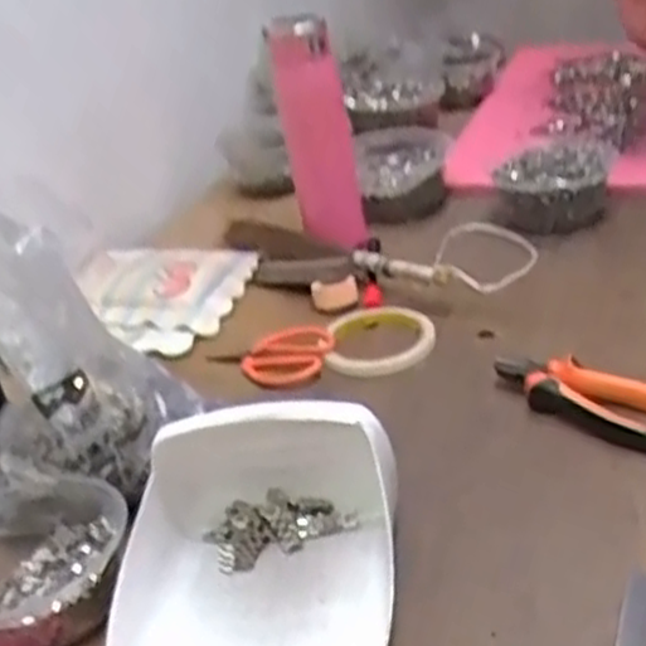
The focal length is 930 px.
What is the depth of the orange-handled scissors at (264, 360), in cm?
77.8
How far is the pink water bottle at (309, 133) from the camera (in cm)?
89.4
